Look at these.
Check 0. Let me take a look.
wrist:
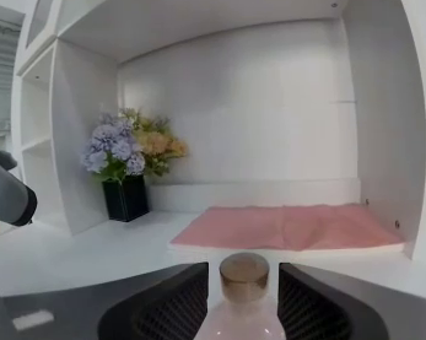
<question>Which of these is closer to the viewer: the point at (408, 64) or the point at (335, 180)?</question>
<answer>Going with the point at (408, 64).</answer>
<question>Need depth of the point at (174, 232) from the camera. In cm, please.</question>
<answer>I'd say 40.0 centimetres.</answer>
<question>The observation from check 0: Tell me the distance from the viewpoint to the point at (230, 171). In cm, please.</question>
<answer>The camera is 48.7 centimetres from the point at (230, 171).</answer>
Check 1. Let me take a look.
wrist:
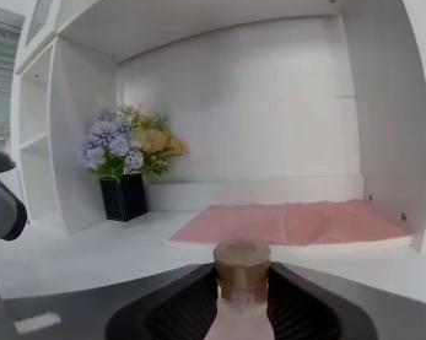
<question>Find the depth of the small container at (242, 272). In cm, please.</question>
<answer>About 9.2 centimetres from the camera.</answer>
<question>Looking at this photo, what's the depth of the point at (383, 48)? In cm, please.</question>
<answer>19.6 centimetres.</answer>
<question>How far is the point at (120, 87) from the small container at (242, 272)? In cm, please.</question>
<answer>Roughly 66.1 centimetres in a straight line.</answer>
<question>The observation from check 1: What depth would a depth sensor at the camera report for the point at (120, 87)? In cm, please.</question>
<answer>Roughly 57.1 centimetres.</answer>
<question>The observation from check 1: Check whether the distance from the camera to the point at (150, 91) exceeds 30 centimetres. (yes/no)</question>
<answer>yes</answer>
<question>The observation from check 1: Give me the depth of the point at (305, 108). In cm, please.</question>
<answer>Estimated at 39.7 centimetres.</answer>
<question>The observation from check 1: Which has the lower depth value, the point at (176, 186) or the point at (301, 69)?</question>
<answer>The point at (301, 69) is closer to the camera.</answer>
